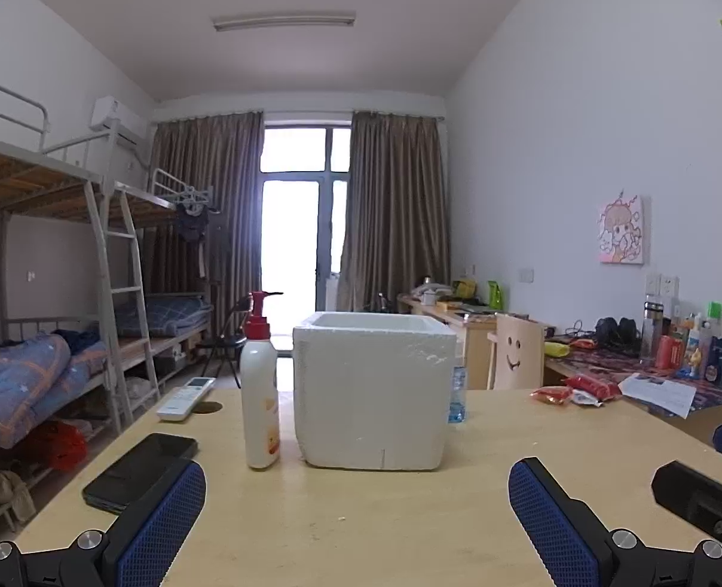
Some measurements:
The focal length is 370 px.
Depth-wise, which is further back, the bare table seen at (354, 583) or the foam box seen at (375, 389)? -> The foam box
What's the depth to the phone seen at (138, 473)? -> 0.31 metres
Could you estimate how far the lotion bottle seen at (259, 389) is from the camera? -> 0.37 metres
